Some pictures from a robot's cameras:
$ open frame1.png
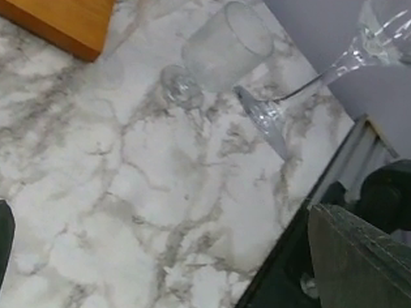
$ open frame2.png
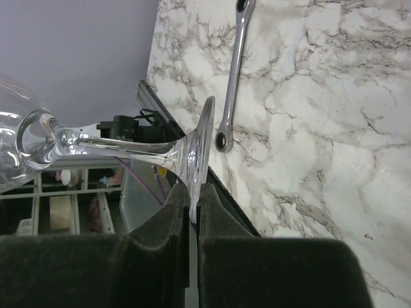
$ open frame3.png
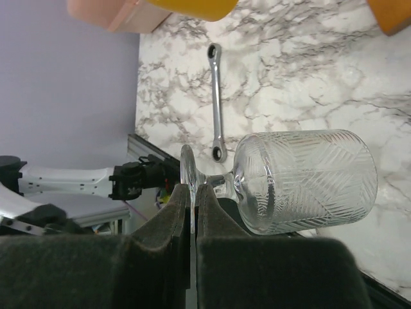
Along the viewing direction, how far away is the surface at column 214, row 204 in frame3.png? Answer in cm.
10.5cm
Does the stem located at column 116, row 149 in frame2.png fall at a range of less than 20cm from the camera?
yes
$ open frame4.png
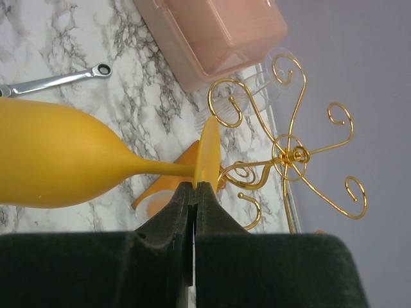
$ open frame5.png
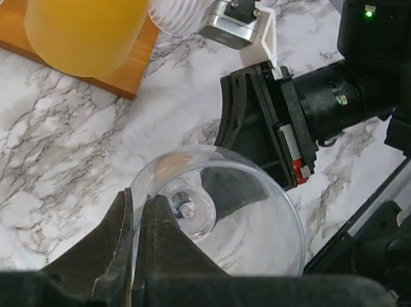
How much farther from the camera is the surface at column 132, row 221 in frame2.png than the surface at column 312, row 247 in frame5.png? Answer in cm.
39.4cm
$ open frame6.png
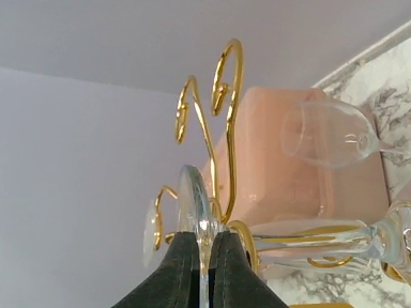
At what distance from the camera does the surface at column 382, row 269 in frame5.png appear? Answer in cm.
48.1cm
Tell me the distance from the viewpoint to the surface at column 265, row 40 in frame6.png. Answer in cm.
73.6cm
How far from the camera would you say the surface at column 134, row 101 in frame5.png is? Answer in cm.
49.9cm
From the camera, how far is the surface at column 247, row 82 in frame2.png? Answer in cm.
35.8cm
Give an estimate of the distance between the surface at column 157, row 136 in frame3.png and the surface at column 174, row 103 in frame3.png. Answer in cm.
13.5cm
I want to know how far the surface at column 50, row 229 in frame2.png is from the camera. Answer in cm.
233.2cm
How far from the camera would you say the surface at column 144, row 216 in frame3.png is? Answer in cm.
85.1cm
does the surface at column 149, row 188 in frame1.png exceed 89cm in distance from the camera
no
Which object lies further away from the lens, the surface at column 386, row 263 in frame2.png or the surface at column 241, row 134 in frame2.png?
the surface at column 241, row 134 in frame2.png
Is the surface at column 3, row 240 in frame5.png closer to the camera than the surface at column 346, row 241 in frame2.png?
no
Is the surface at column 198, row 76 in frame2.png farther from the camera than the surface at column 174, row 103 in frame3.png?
no
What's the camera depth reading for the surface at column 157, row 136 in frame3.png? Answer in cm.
73.2cm
